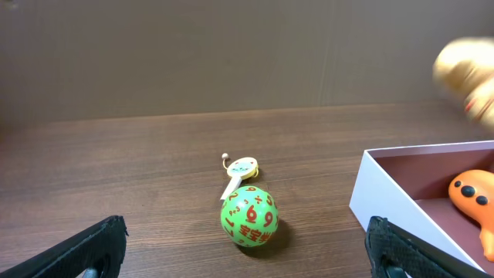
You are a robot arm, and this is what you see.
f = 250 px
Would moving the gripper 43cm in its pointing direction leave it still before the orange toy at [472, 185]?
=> No
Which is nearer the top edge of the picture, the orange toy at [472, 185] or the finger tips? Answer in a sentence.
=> The orange toy at [472, 185] is closer to the top edge than the finger tips.
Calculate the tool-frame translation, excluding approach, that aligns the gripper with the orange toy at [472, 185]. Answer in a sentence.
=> Aligning the claw with the orange toy at [472, 185] in gripper coordinates takes 0.268m right and 0.107m down.
